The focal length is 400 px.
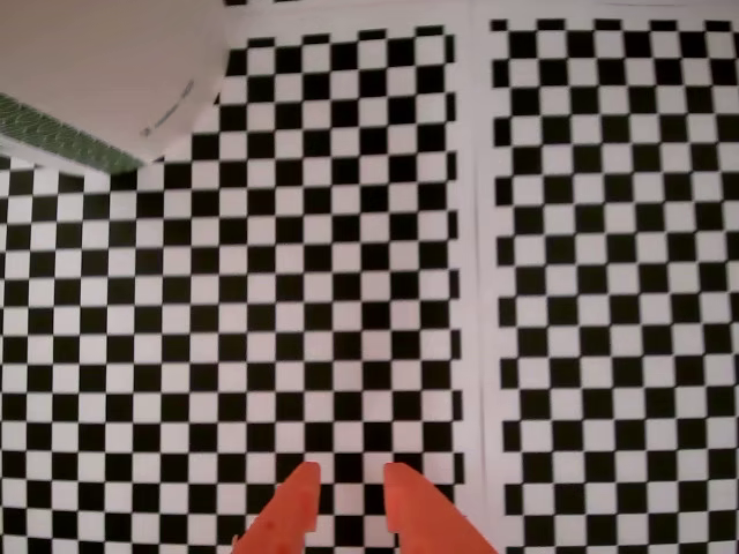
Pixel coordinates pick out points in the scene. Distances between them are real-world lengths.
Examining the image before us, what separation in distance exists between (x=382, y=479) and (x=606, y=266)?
70 millimetres

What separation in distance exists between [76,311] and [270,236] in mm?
50

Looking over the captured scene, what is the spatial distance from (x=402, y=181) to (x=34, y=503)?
0.117 metres

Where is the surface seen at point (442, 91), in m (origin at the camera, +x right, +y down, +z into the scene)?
(0.018, -0.044, 0.093)

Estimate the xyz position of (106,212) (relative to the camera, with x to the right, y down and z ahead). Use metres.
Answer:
(-0.063, -0.017, 0.097)

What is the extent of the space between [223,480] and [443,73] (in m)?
0.107

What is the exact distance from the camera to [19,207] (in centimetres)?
9.8

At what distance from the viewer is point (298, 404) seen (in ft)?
0.304

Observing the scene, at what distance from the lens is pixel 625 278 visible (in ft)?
0.296

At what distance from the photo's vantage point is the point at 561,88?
9.2 centimetres

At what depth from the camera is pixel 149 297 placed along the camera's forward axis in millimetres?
96

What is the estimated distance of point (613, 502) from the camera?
0.088 meters

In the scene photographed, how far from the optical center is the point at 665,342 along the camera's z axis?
0.089 m

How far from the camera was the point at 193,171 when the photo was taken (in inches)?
3.78

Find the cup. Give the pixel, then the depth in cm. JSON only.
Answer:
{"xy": [104, 69], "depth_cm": 6.7}
